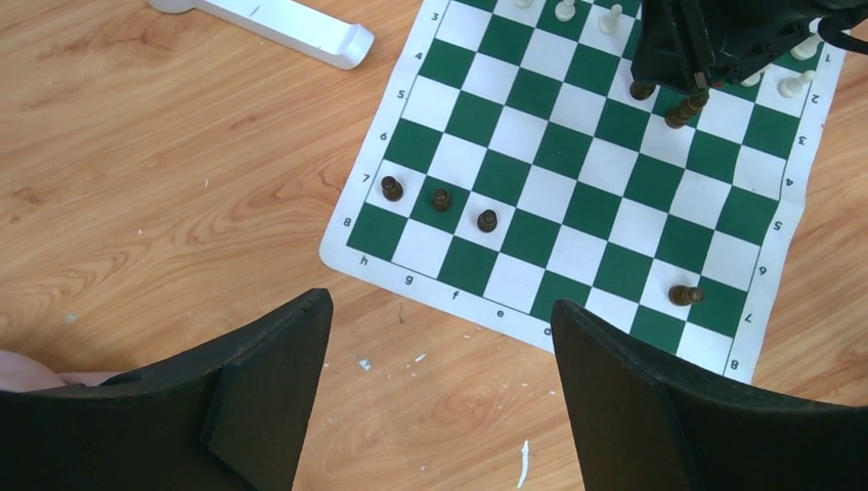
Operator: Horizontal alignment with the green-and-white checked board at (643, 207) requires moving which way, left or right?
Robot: Pretty sure it's right.
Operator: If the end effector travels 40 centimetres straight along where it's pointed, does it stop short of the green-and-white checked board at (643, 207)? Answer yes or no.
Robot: no
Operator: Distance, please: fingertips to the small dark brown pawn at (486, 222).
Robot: roughly 187 millimetres
